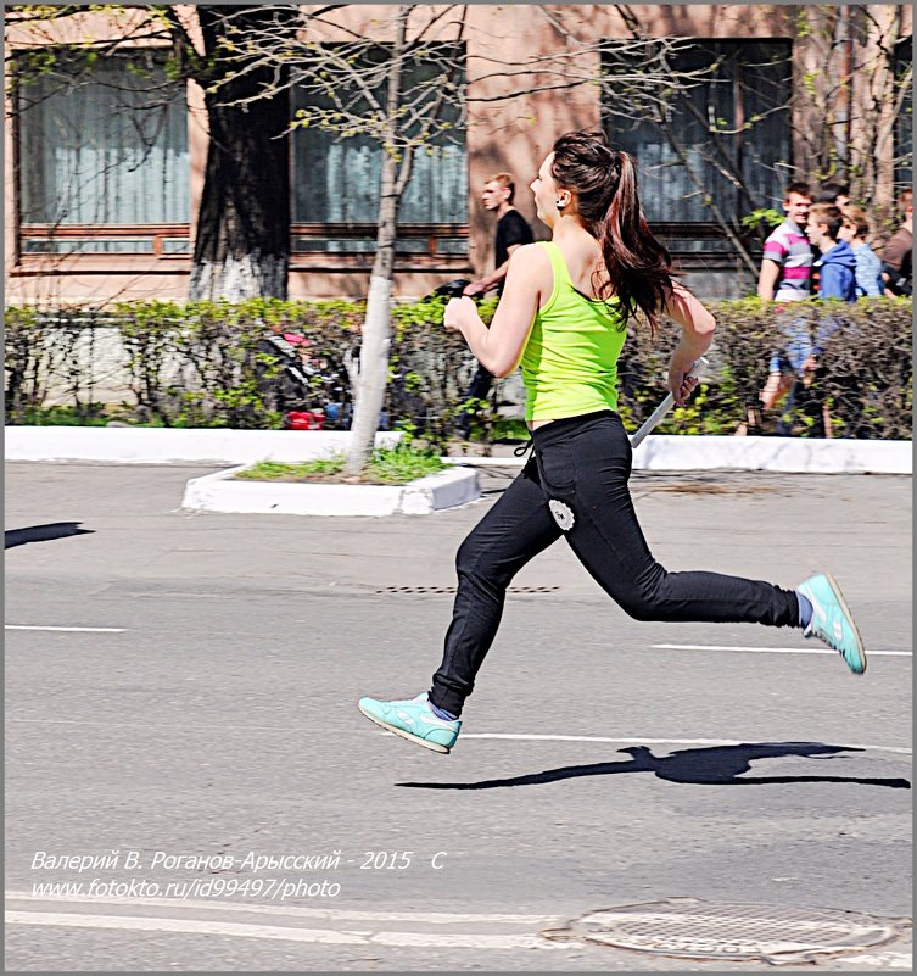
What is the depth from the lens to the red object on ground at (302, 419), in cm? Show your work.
Edges: (285, 420), (325, 420)
Physical size across the line of sight ~ 31.5 cm
Size in the image = 325 - 285 = 40 px
Focal length ~ 1740 px
Distance = focal length * physical size / size in the image = 1740 * 31.5 / 40 = 1370.2 cm
